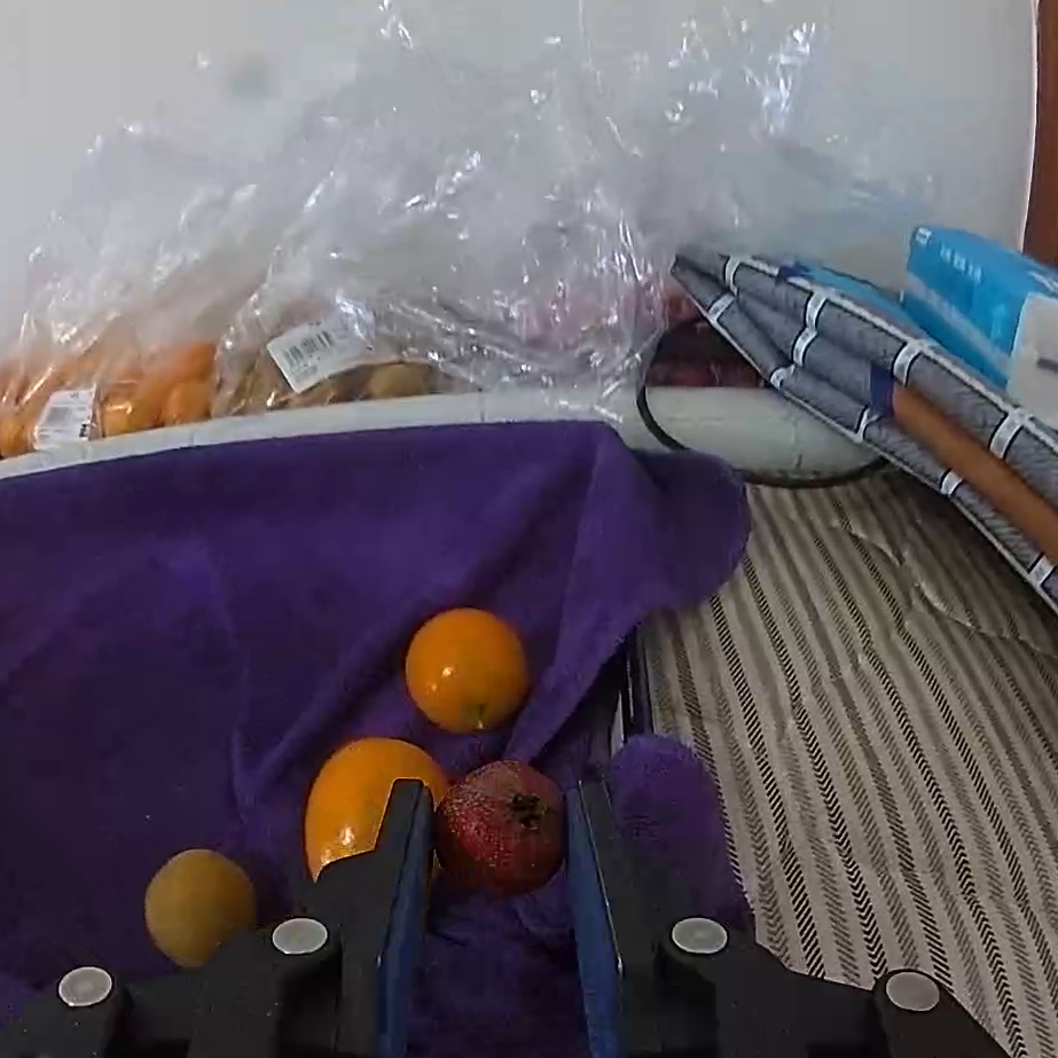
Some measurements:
required jaw opening for the orange at (x=469, y=672) (mm) = 31
the small dark-red pomegranate-like fruit camera range (mm) = 107
Euclidean distance the small dark-red pomegranate-like fruit at (x=500, y=827) to the orange at (x=469, y=672) (mm) = 67
